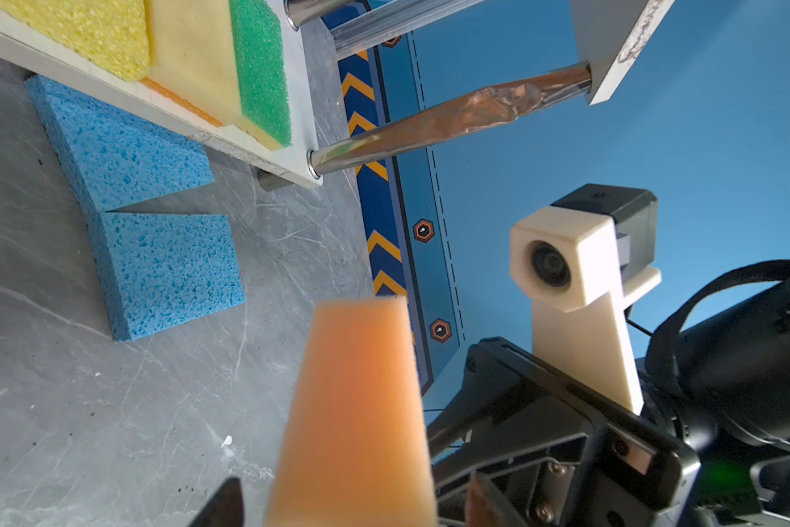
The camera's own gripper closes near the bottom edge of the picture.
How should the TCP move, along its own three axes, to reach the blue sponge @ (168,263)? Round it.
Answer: Left 13 cm / down 3 cm / forward 19 cm
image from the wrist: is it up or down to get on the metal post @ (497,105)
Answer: Up
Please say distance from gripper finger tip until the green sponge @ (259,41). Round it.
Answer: 32 cm
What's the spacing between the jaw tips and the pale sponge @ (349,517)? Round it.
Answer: 3 cm
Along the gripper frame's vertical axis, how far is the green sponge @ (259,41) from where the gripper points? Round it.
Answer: Up 11 cm
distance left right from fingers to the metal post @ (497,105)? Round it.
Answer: Right 13 cm
